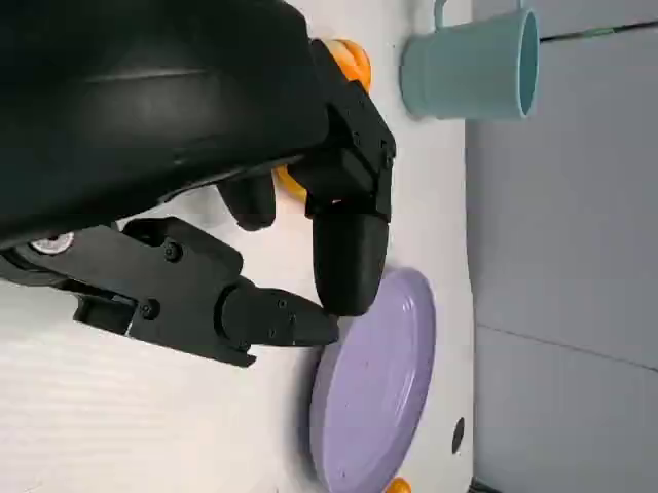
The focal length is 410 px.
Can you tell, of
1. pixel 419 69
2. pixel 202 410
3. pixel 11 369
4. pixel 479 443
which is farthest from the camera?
pixel 479 443

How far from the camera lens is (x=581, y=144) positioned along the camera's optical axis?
0.422 m

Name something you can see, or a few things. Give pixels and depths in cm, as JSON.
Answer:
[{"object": "bun", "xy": [353, 61], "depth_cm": 22.0}, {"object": "mug", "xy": [473, 67], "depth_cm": 28.2}, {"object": "plate", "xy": [379, 389], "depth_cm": 36.7}]

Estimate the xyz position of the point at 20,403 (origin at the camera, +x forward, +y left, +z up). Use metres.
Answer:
(0.142, 0.112, -0.055)

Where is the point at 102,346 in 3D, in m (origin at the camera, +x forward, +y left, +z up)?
(0.164, 0.095, -0.040)

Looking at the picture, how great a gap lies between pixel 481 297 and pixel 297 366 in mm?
374

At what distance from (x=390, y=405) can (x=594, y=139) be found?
1.120 ft

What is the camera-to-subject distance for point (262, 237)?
0.231 m

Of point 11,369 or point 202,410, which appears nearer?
point 11,369

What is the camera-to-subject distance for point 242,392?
0.759 ft

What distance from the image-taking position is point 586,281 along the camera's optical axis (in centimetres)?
47.3

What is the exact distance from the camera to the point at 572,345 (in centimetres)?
51.3

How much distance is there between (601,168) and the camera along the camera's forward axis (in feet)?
1.371

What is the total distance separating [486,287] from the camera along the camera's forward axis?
0.553m

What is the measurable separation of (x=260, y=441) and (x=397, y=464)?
0.623 ft

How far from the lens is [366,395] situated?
1.141ft

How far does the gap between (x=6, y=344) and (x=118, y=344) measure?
0.039m

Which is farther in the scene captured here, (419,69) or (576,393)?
(576,393)
